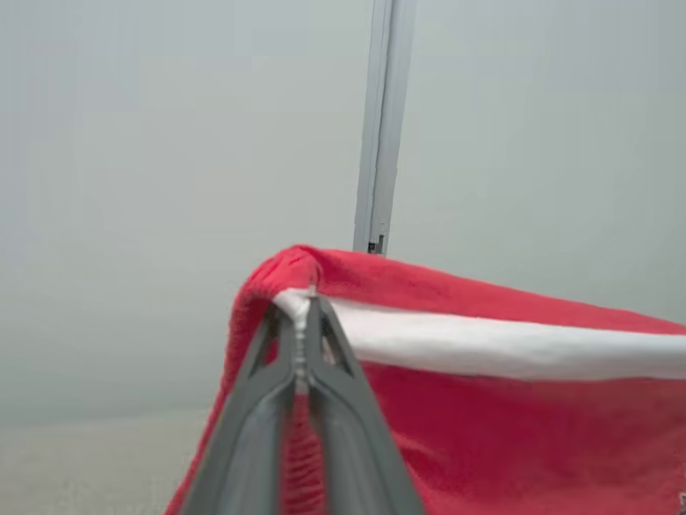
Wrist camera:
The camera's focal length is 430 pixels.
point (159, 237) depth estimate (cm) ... 64.1
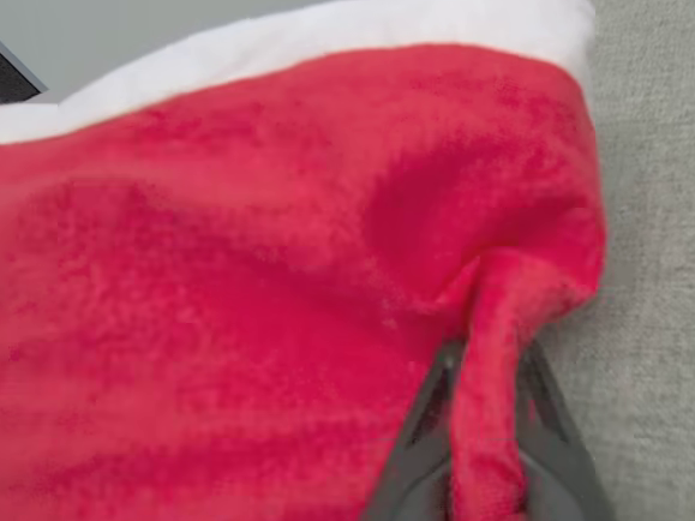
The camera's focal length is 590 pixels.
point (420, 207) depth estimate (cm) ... 10.0
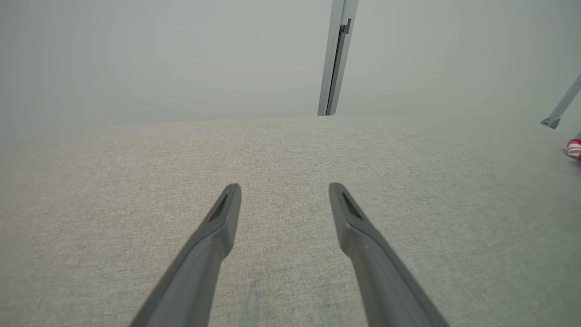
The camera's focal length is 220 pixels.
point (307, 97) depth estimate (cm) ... 66.7
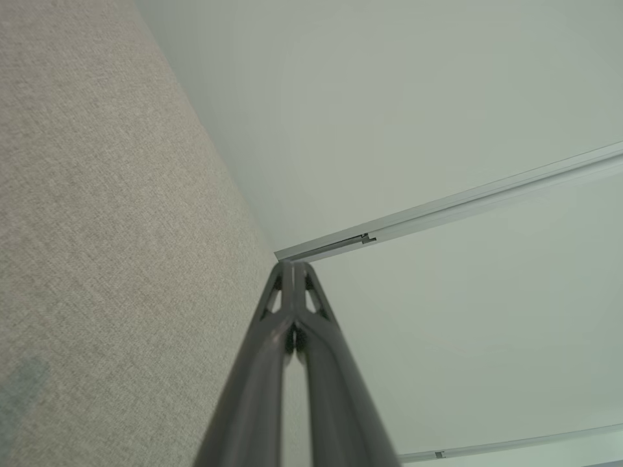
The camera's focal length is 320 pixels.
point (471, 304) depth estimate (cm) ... 85.8
